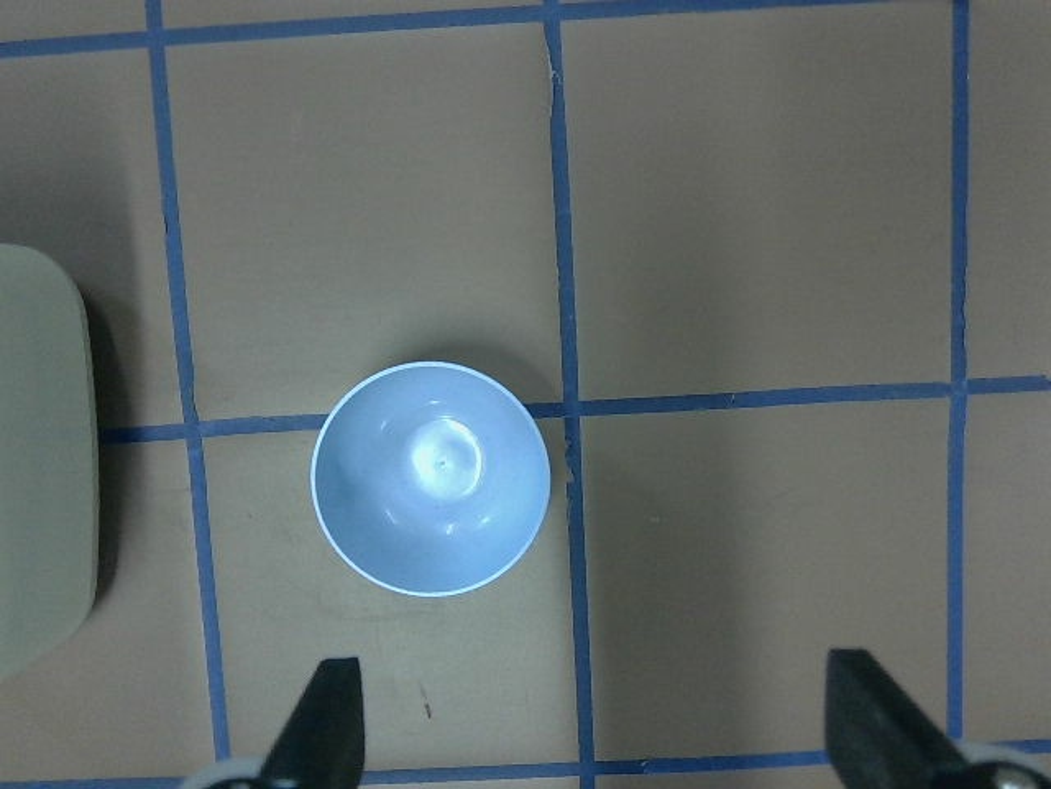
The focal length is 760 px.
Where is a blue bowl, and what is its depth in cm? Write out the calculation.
Location: (429, 469)
Edge pixels: (311, 479), (549, 479)
Size in pixels = 549 - 311 = 238 px
True size: about 13.8 cm
Distance = focal length * true size / size in pixels = 760 * 13.8 / 238 = 44.1 cm
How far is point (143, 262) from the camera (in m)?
0.472
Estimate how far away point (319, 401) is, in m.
0.483
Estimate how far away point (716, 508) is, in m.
0.483
